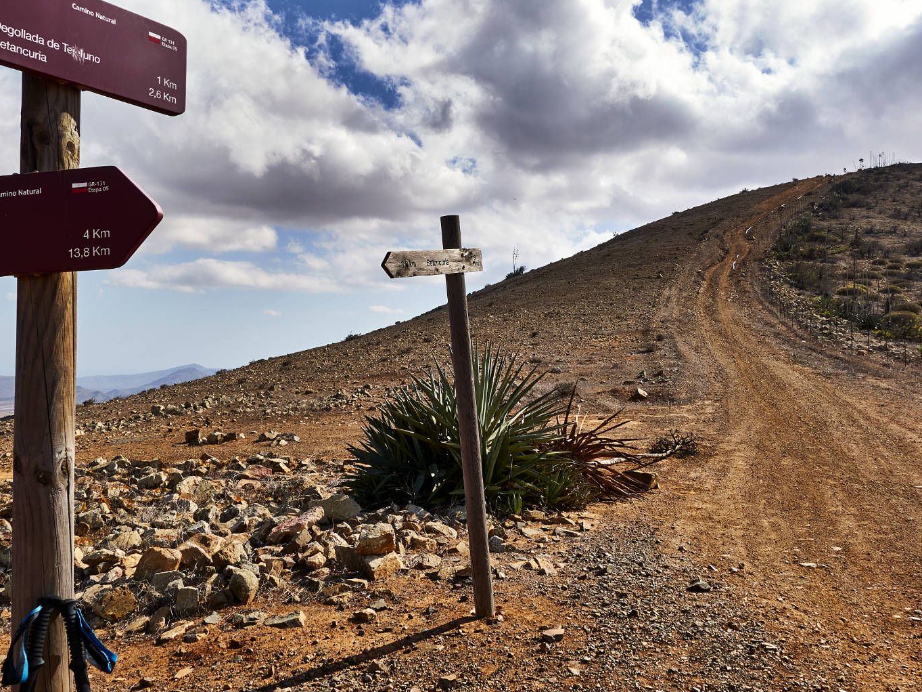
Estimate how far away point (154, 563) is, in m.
5.445
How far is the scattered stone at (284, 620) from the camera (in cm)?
461.7
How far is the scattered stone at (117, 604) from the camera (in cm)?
492.2
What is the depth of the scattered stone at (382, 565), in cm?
543.8
